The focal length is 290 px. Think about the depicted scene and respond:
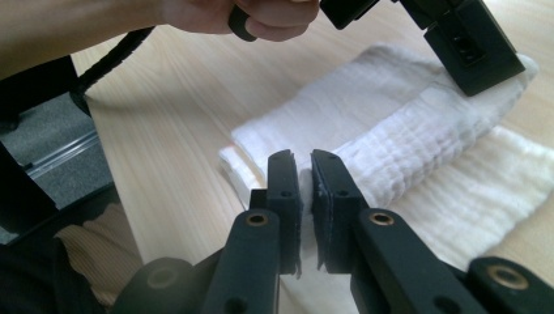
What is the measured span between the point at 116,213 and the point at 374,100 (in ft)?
0.901

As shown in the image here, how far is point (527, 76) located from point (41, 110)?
5.981ft

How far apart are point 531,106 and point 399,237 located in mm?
194

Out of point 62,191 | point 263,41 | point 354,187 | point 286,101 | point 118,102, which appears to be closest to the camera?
point 354,187

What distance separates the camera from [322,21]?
0.285 m

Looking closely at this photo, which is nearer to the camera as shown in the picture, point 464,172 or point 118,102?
point 464,172

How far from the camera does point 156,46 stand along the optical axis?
0.307 meters

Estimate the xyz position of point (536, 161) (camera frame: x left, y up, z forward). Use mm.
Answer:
(-147, -3, 160)

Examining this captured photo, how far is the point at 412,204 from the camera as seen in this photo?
0.153 metres

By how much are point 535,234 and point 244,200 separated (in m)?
0.150

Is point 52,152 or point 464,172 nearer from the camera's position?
point 464,172

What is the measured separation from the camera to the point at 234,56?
0.271 meters

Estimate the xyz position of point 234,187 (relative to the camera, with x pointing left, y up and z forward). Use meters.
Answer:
(0.027, -0.020, 0.182)

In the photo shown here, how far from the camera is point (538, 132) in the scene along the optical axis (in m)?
0.174

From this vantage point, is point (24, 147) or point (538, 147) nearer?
point (538, 147)

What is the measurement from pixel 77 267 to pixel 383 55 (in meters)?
0.315

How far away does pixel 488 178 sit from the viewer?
6.19 inches

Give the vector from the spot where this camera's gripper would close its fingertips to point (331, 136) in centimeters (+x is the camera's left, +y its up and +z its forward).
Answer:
(-2.7, 1.9, 7.2)

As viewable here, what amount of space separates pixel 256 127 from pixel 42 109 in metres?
1.695

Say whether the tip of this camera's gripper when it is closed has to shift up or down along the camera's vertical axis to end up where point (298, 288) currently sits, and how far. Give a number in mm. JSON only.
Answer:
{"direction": "down", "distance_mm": 59}

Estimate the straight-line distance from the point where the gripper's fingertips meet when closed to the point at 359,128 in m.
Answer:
0.086

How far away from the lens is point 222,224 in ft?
0.552

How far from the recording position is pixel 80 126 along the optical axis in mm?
1288

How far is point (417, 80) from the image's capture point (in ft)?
0.594

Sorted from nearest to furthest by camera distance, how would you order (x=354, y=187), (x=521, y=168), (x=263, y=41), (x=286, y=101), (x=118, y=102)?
(x=354, y=187)
(x=521, y=168)
(x=286, y=101)
(x=118, y=102)
(x=263, y=41)

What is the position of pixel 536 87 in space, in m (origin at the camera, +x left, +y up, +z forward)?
(-0.179, 0.048, 0.195)

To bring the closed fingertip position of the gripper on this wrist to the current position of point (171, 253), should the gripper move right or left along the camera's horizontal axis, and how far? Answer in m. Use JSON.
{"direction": "left", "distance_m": 0.069}
